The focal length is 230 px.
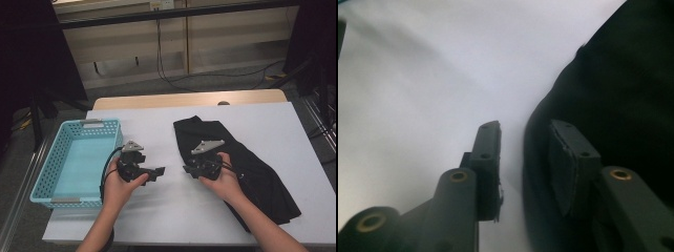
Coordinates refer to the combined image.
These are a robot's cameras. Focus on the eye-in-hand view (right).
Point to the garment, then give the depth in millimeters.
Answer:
(650, 94), 123 millimeters

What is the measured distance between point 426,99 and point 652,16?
17.6 centimetres

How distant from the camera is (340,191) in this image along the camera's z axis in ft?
0.388

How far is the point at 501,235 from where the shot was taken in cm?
10.2

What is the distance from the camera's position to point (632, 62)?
5.51 inches

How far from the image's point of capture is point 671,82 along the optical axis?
12.5 cm

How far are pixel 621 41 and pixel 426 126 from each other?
0.467 feet

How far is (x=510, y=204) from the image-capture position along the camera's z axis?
0.106 m

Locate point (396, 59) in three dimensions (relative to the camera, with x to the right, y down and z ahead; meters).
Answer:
(-0.082, -0.050, 0.169)

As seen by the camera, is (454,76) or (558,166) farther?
(454,76)

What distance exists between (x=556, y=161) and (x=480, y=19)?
0.147 m

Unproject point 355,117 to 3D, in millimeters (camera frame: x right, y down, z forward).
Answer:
(-95, -5, 143)

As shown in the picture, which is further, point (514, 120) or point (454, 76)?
point (454, 76)

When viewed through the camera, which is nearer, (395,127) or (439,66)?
(395,127)

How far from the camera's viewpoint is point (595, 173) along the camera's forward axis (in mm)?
70

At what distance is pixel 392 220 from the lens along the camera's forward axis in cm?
5.8

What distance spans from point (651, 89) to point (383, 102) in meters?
0.161

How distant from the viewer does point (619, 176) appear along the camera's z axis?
0.220 ft
